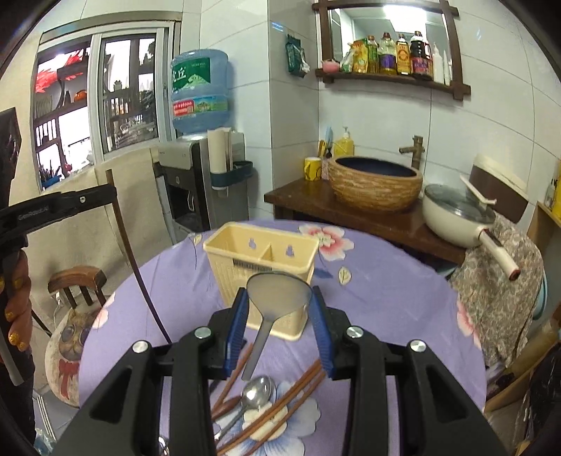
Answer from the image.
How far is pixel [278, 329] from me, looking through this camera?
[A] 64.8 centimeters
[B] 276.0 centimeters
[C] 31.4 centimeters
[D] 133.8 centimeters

[C]

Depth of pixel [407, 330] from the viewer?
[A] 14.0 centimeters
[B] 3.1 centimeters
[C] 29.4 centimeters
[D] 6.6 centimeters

[C]

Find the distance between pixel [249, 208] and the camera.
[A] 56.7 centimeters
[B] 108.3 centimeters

[B]

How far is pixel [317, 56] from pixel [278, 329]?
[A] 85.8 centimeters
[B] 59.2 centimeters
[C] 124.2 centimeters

[C]

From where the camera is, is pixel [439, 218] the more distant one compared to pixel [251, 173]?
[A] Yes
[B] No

[B]

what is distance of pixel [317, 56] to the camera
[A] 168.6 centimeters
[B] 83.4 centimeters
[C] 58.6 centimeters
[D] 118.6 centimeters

[B]

